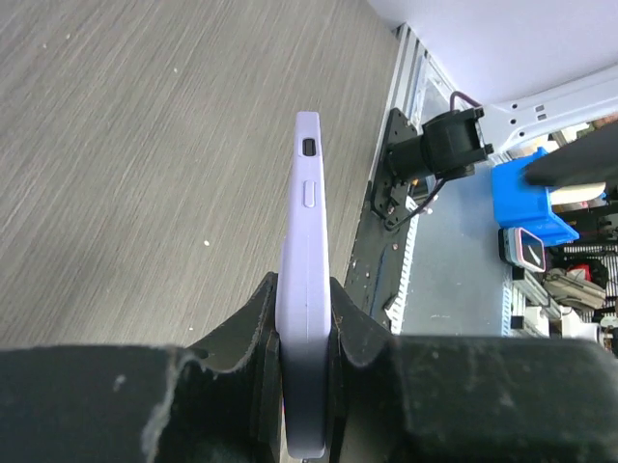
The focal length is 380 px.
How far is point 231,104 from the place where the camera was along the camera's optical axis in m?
0.408

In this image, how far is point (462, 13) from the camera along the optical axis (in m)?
0.675

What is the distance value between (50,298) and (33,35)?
0.669ft

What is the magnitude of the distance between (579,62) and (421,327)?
1.888 ft

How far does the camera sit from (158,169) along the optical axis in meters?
0.342

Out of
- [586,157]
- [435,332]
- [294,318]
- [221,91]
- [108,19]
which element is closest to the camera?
[294,318]

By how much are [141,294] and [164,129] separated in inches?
6.00

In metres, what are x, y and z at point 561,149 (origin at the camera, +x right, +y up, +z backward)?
(0.090, 0.030, -0.134)

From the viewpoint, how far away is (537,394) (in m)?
0.031

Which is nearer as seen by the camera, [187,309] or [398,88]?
[187,309]

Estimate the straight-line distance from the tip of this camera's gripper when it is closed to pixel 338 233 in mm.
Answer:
343

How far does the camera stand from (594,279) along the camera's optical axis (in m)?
3.402

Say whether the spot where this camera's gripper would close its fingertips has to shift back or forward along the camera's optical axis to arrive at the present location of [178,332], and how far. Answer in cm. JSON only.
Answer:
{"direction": "forward", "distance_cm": 18.0}

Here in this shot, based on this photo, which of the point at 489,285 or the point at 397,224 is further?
the point at 489,285

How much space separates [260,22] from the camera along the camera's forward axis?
0.457 meters

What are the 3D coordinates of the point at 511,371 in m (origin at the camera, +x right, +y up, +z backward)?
(0.018, -0.012, -0.033)

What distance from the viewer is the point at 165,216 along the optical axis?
1.111 ft

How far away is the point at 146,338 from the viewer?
311 millimetres

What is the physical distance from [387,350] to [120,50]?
38.8 cm

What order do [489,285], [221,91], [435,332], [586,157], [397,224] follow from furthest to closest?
[489,285], [435,332], [397,224], [221,91], [586,157]

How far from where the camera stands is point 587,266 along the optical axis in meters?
3.421

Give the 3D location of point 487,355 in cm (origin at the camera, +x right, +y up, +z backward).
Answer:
(1.6, -1.1, -3.4)

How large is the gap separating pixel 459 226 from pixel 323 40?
1.356ft

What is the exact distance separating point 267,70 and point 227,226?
8.03 inches

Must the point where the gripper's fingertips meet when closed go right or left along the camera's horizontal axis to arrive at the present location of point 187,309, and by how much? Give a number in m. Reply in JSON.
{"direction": "left", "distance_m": 0.106}

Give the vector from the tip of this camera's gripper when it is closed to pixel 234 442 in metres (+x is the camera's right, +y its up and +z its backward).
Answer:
(-0.008, -0.012, 0.095)
